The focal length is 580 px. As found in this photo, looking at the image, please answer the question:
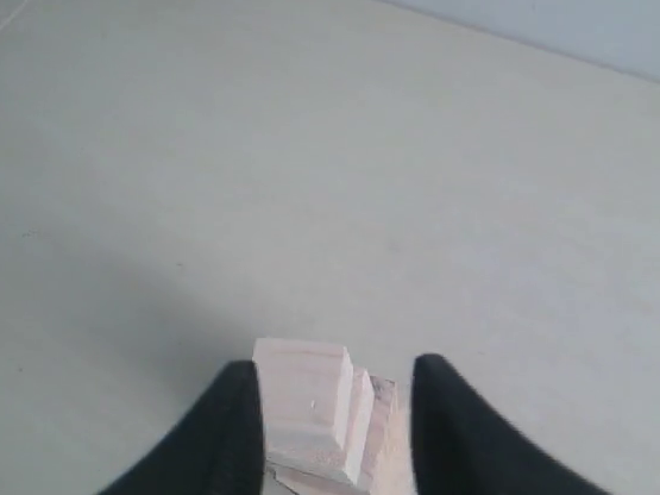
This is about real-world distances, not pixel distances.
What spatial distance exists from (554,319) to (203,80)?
450 millimetres

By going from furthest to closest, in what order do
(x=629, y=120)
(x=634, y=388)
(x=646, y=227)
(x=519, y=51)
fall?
(x=519, y=51)
(x=629, y=120)
(x=646, y=227)
(x=634, y=388)

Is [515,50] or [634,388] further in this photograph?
[515,50]

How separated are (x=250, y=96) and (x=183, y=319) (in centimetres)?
26.2

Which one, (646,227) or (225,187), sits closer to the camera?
(646,227)

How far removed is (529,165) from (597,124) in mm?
80

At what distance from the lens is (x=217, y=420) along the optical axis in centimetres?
9.2

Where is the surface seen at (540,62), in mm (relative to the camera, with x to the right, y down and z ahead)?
(218, -192, 610)

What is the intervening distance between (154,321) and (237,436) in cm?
46.3

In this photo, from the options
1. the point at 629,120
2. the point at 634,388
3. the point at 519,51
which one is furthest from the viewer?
the point at 519,51

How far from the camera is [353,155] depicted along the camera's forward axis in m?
0.589

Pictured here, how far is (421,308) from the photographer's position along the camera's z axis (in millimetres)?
503

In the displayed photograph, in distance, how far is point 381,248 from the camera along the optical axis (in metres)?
0.536

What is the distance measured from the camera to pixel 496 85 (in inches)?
23.81

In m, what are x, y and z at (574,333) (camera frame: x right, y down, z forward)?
(0.197, 0.069, 0.476)

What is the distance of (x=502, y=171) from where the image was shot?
55.6 cm

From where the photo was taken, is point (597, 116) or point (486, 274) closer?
point (486, 274)

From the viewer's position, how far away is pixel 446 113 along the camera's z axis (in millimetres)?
597

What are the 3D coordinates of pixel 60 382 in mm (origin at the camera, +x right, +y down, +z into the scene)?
(-236, 118, 518)

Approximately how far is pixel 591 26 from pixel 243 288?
1.366ft

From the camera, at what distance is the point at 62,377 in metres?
0.519

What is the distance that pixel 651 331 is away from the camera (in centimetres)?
46.9

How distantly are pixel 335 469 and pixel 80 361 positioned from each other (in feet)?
1.101
